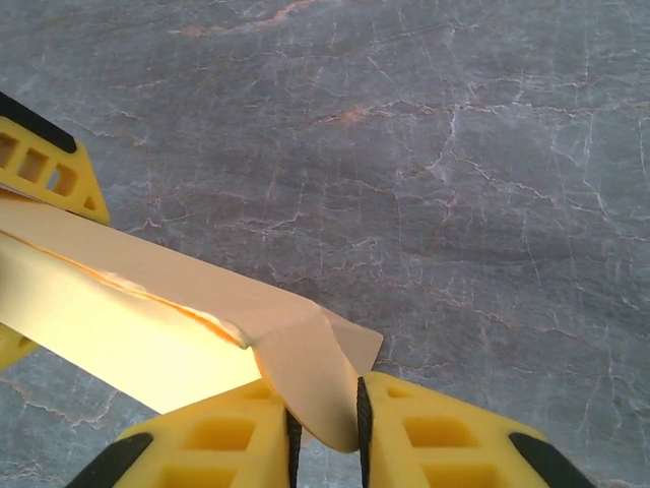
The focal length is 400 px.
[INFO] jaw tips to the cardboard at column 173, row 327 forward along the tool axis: 0.7 inches
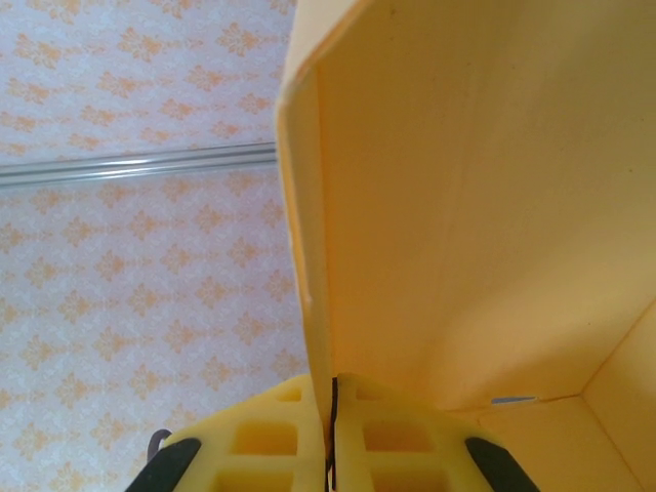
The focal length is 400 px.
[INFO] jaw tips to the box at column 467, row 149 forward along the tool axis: 0.7 inches
